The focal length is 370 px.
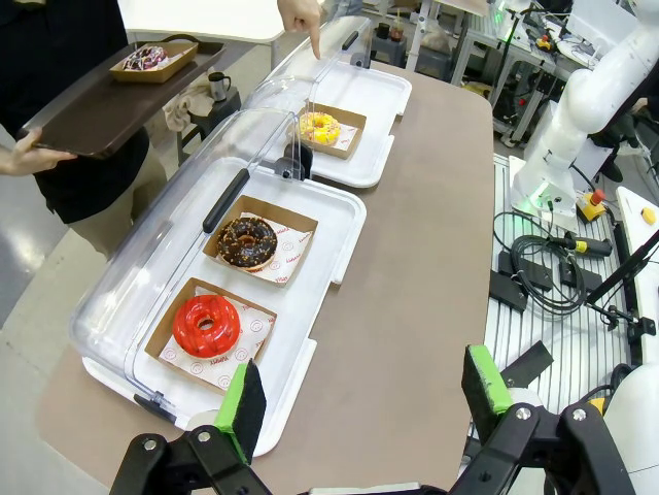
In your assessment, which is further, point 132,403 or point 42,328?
point 42,328

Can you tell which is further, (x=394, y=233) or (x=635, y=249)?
(x=635, y=249)

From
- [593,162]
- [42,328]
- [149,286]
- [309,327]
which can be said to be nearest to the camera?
[149,286]

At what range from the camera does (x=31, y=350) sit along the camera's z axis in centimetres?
124.1

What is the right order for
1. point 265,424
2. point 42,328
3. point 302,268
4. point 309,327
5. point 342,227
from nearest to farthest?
point 265,424 < point 309,327 < point 302,268 < point 342,227 < point 42,328

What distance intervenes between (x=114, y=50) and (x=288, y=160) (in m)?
0.419

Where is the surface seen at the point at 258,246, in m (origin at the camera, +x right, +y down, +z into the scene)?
(-0.108, -0.009, 0.566)

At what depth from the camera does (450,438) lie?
460 millimetres

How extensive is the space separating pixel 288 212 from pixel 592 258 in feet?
2.782

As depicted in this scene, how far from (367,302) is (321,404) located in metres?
0.172

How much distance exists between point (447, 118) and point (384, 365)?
0.664 meters

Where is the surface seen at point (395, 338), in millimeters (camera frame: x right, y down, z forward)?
(99, 127, 539)

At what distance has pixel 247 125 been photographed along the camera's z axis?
1.703ft

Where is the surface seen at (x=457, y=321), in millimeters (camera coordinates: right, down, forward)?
(204, 108, 565)

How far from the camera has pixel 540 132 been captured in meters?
2.074

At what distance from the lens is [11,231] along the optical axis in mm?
1532

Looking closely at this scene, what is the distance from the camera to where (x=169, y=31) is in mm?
1093

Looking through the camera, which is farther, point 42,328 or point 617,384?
point 42,328

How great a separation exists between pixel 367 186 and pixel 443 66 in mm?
2382

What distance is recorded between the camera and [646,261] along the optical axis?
1.891 ft

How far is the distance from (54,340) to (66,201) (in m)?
1.054

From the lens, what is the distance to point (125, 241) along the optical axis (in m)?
0.398

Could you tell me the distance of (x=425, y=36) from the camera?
2.565 meters
